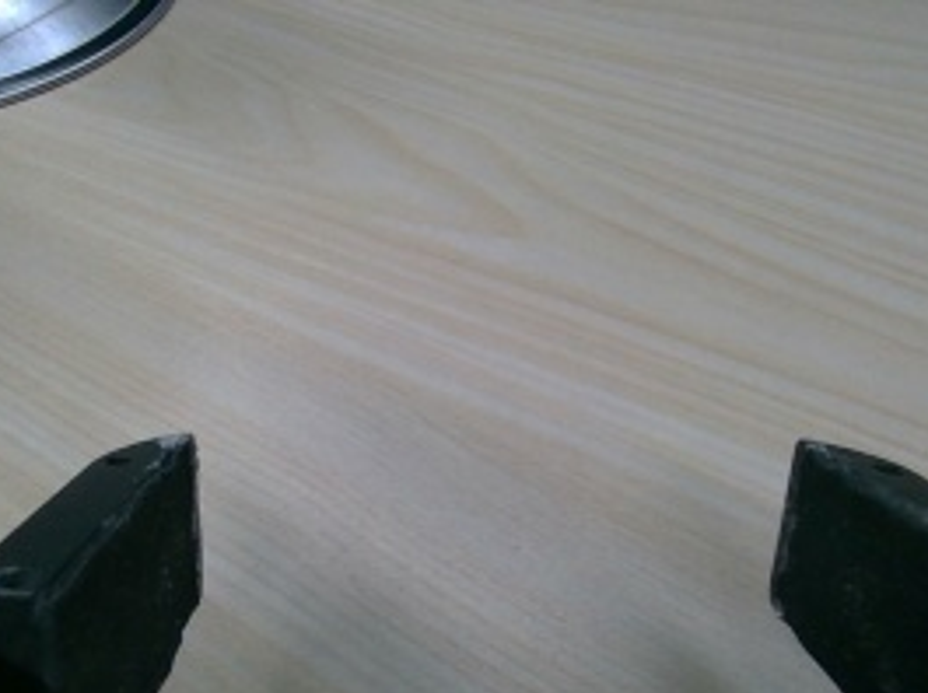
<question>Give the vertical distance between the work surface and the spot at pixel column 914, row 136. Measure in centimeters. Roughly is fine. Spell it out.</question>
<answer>Zero centimetres</answer>
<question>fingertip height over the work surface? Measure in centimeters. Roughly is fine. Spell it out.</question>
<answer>Two centimetres</answer>
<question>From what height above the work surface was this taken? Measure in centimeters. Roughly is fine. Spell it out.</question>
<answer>Eleven centimetres</answer>
